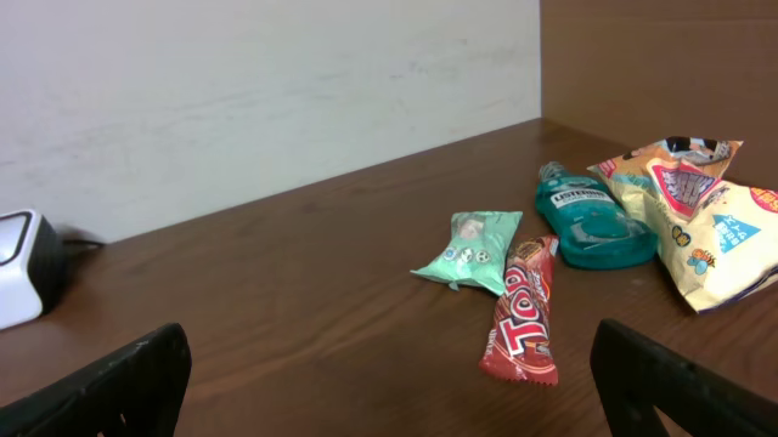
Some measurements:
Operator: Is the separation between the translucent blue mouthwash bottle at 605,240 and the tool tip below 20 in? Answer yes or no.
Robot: Yes.
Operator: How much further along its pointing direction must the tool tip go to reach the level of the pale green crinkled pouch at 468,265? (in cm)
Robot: 22.9
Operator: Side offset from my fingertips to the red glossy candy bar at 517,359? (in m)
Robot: 0.091 right
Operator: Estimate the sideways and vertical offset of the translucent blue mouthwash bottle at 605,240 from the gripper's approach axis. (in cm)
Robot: 19.0 right and 9.0 down
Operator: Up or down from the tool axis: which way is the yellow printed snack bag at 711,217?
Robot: down
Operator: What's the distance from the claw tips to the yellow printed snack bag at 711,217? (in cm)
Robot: 31.7
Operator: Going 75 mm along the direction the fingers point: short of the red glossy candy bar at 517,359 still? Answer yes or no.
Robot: Yes.
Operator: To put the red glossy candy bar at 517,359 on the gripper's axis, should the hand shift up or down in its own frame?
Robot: down
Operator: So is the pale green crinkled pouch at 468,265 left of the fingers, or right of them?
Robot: right
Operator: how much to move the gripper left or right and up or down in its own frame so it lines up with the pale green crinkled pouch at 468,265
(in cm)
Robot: 7.2 right and 11.3 down
